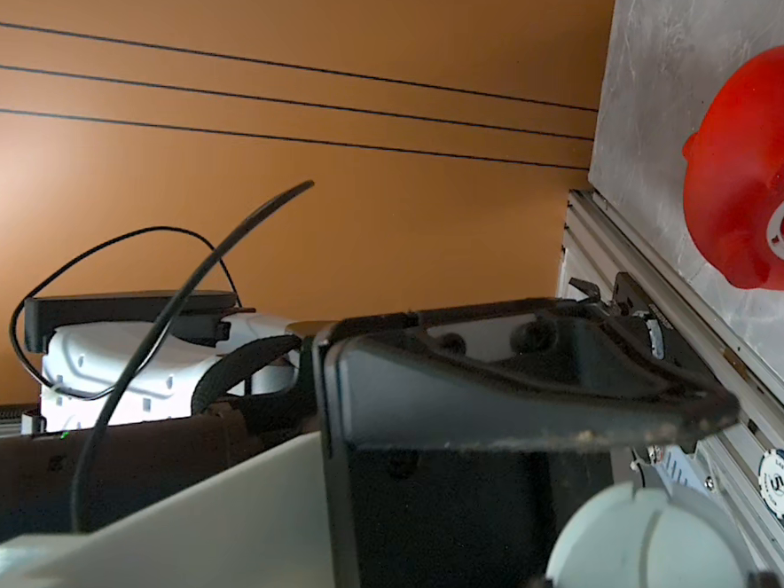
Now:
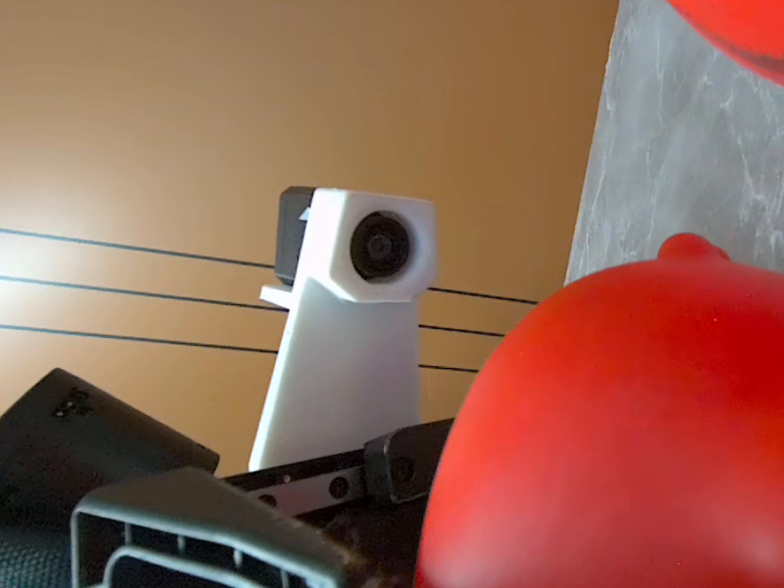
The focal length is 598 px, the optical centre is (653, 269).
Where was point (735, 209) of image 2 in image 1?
out of view
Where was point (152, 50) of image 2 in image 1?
out of view
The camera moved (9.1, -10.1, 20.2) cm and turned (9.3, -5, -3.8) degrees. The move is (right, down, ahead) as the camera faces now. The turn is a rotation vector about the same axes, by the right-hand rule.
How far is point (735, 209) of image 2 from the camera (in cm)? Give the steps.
Match in image 1: out of view, so can't triangulate
Estimated depth ≈ 23.2 cm
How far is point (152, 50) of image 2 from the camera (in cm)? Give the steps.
Match in image 1: out of view, so can't triangulate
Estimated depth ≈ 43.6 cm
